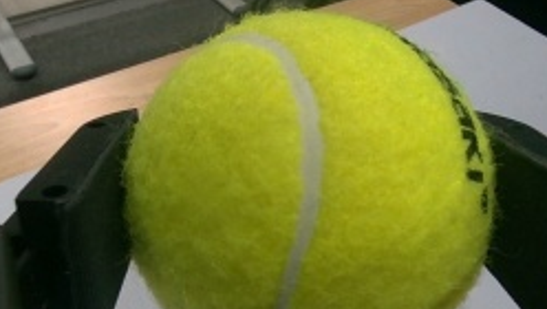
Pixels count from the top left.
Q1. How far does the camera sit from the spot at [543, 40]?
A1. 0.556m.

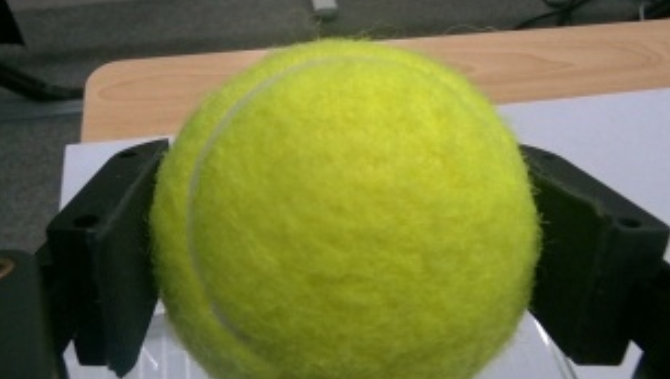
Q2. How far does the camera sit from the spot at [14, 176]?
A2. 1.044m.

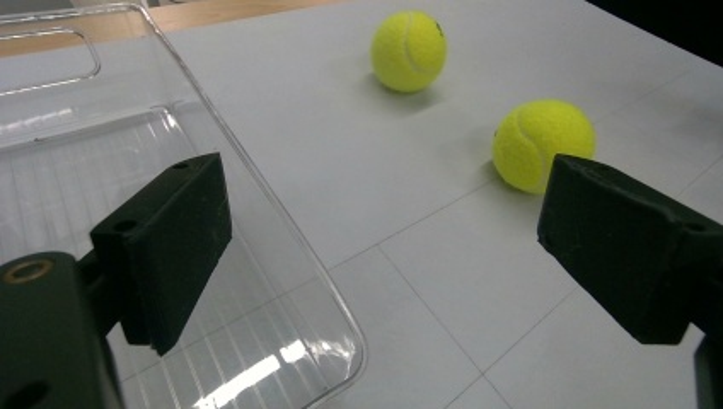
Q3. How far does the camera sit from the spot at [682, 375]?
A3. 0.205m.

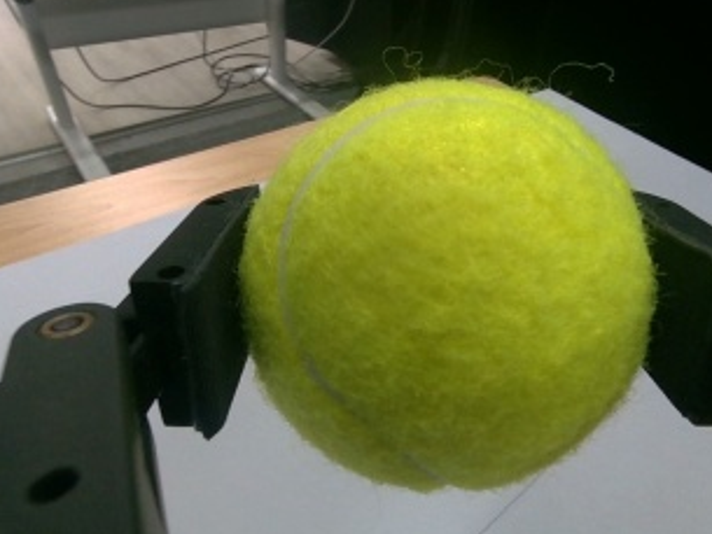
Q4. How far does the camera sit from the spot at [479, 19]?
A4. 1.507m.

